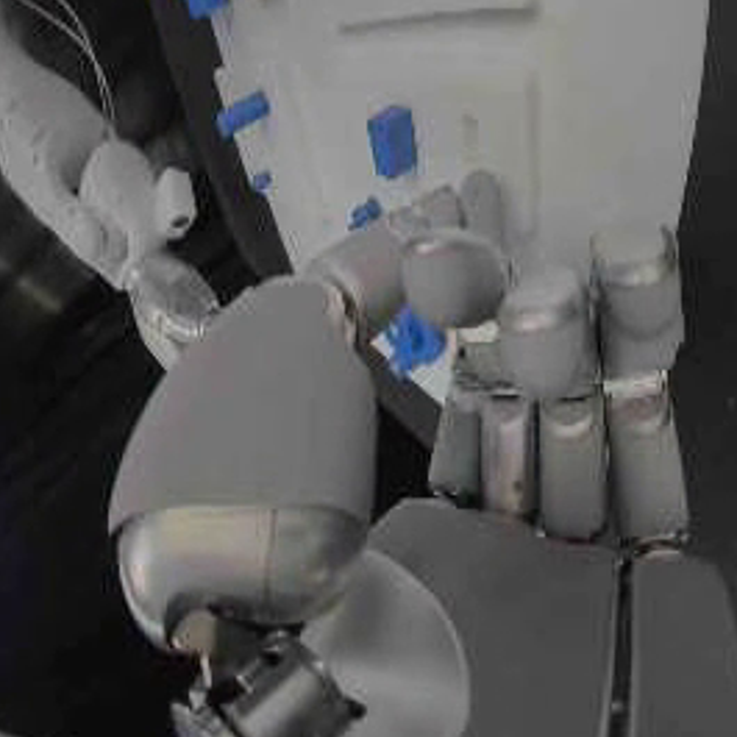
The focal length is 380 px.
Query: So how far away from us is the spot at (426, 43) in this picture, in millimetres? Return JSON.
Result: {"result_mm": 127}
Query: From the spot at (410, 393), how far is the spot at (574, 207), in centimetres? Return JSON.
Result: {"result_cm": 28.4}
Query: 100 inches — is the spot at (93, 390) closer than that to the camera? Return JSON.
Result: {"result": true}
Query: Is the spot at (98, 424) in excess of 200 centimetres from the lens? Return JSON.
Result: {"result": false}
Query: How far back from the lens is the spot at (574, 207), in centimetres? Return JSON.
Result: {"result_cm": 11.9}
